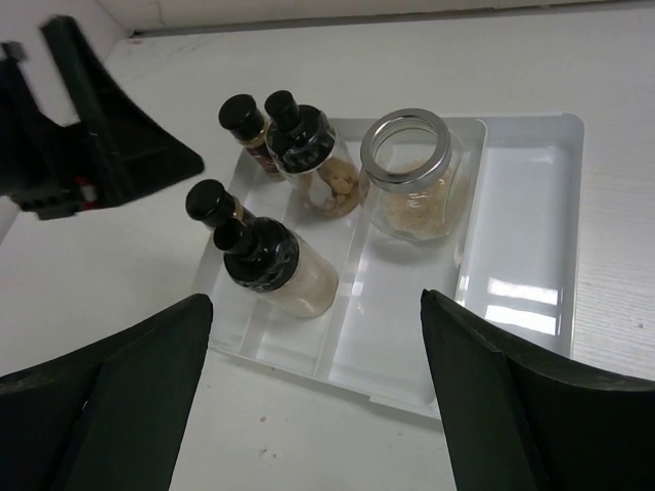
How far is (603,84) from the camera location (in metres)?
0.385

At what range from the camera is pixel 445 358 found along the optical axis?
0.383ft

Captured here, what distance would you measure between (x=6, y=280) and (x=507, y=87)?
70.8cm

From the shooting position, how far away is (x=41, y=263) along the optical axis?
0.569 m

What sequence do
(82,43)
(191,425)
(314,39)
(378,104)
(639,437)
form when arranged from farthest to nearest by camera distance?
(314,39) > (378,104) > (191,425) > (82,43) > (639,437)

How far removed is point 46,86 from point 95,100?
57.7 cm

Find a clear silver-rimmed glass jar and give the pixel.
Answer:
(412, 174)

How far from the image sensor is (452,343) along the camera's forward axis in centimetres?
11.0

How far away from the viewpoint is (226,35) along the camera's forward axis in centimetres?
62.2

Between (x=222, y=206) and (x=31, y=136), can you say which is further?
(x=222, y=206)

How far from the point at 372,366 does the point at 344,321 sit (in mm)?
49

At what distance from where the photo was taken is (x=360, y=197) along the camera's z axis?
0.375 metres

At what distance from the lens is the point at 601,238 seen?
0.335 metres

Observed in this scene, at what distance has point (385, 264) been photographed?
389mm

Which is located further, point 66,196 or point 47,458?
point 66,196

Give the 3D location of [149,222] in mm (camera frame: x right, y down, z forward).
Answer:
(-233, -34, 523)

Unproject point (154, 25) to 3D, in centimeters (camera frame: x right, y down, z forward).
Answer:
(-30.7, -39.2, 70.1)

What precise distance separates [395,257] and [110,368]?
325 millimetres
